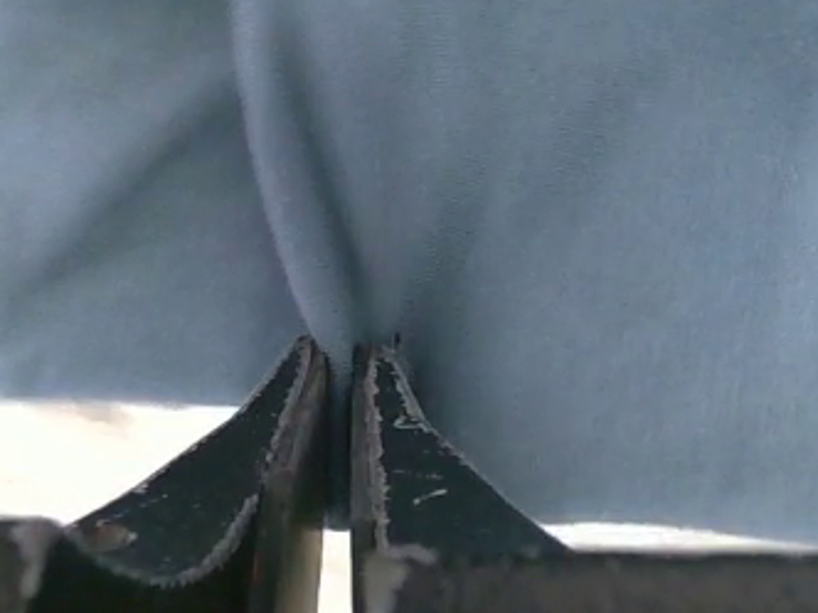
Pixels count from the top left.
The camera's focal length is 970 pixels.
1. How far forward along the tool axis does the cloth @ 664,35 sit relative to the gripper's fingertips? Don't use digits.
four centimetres
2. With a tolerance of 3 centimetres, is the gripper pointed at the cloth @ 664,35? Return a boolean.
false
